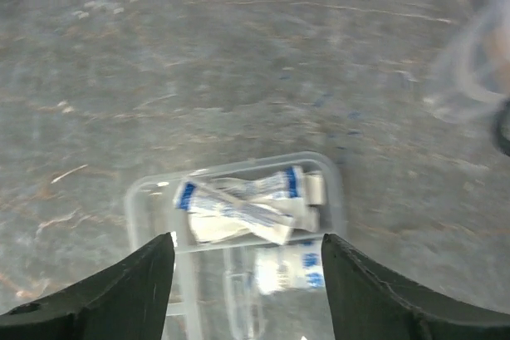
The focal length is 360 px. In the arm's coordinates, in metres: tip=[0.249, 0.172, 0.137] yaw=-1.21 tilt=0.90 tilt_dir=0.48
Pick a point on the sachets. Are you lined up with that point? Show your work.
Sachets: at (241, 209)
Where the gripper would land if lowered straight down: (270, 225)
Offset right in the image ≈ -0.020 m
Offset up in the image ≈ 0.011 m
Image right, in the arm's axes = (cos(yaw), sin(yaw)) = (cos(-1.21), sin(-1.21)) = (0.353, -0.936)
Image up, in the arm's axes = (-sin(yaw), cos(yaw)) = (0.936, 0.353)
Move = offset right · image right + offset up · image up = -0.020 · (0.353, -0.936) + 0.011 · (0.936, 0.353) = (0.003, 0.023) m
Goal = tip + move = (0.249, 0.172) + (0.003, 0.023) = (0.252, 0.195) m
Distance to move = √(0.003² + 0.023²) = 0.023 m
Lined up (within 0.02 m)? 0.023 ≥ 0.02, so no
